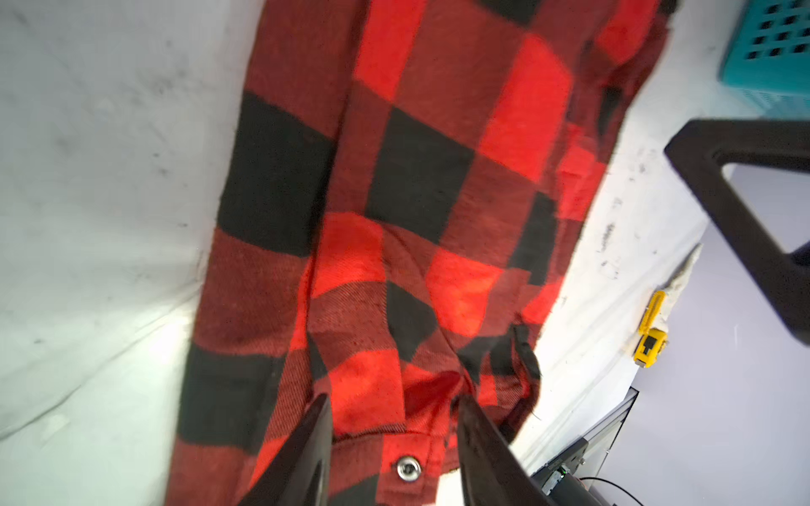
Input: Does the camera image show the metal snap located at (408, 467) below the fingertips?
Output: yes
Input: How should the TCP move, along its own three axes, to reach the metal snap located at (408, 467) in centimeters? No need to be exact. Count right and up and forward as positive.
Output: [+1, -7, +2]
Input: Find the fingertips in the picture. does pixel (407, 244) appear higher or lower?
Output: higher
